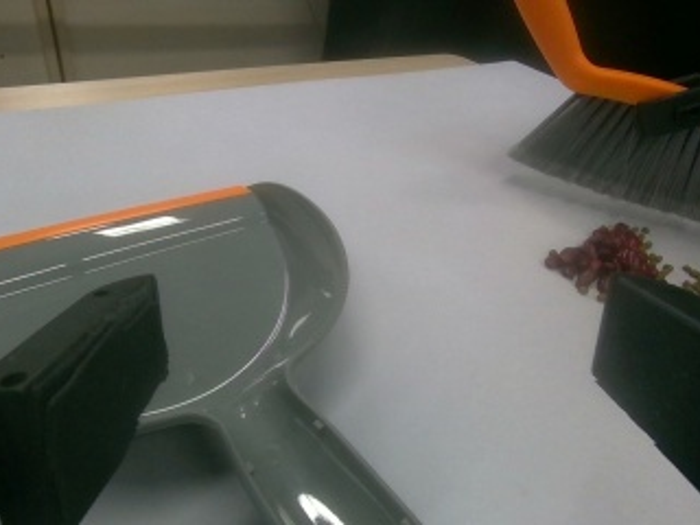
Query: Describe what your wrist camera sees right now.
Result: A grey dustpan with an orange edge lies on a white surface, with a small pile of dark red and greenish bean-like pieces to its right. A brush with an orange handle and grey bristles is at the upper right. Two dark gripper fingers show at the left and right edges of the view.
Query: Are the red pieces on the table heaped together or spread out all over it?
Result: Heaped together
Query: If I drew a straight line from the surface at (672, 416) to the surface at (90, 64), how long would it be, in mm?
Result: 1552mm
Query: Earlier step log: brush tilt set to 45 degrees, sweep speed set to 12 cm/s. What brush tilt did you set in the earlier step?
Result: The brush tilt was set to 45 degrees.
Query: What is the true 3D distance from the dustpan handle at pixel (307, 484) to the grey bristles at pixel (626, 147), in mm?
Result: 313mm
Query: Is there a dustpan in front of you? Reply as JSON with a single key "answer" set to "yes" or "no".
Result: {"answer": "yes"}
